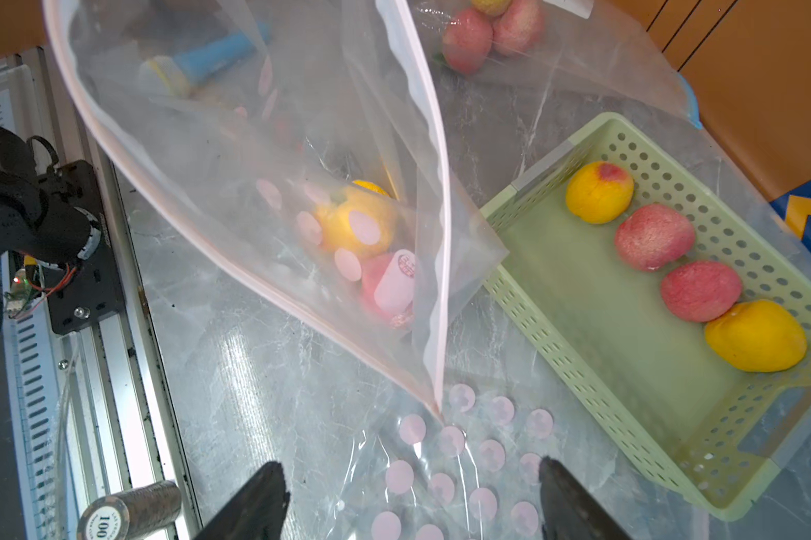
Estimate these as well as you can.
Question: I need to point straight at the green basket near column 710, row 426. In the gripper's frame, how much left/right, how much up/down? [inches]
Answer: 11.3 inches to the right and 7.1 inches down

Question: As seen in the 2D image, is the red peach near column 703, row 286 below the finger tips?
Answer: no

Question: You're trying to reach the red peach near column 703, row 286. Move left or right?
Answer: right

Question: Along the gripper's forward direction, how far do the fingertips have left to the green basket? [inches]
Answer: 7.2 inches

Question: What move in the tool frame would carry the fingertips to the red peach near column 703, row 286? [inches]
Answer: 11.0 inches to the right, 2.6 inches down and 9.4 inches forward

